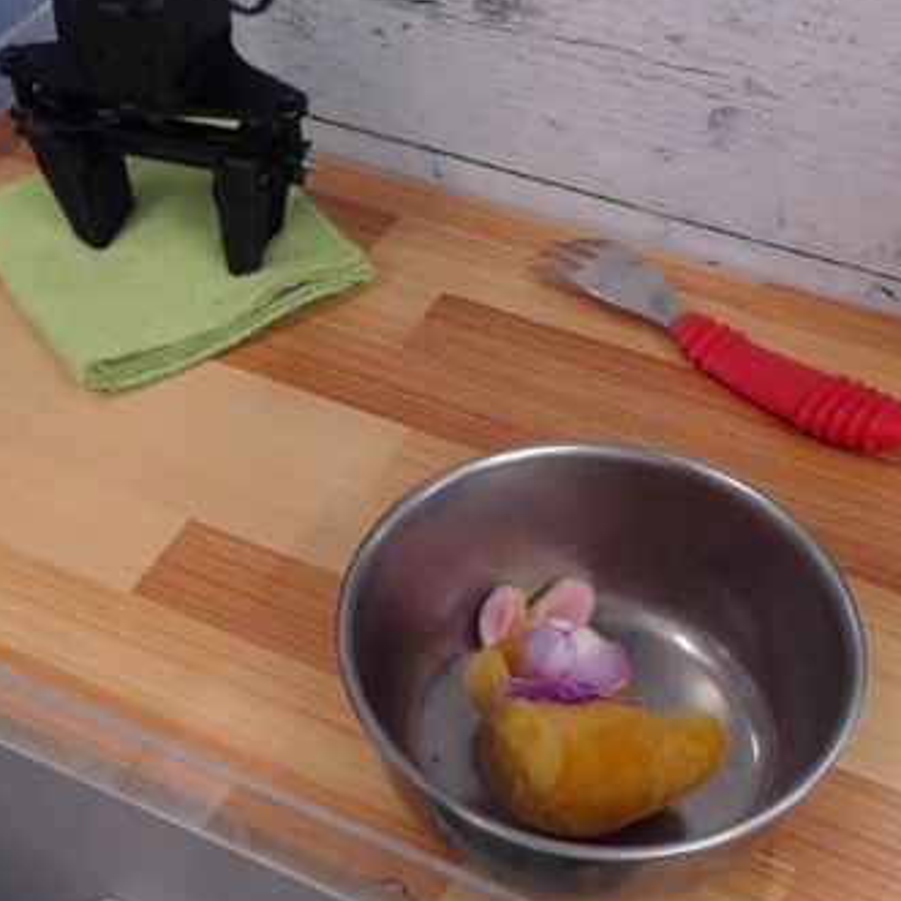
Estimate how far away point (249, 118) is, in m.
0.496
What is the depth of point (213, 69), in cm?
51.1
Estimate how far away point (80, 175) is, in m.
0.535
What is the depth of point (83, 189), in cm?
53.9
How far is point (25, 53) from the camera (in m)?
0.524
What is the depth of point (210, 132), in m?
0.520
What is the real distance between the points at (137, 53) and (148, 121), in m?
0.040
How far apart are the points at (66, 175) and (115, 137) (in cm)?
2.1
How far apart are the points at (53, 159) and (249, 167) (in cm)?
7.0
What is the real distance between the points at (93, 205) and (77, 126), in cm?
3.0
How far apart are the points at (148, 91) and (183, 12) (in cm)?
2.6
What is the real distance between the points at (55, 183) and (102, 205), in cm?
2.2
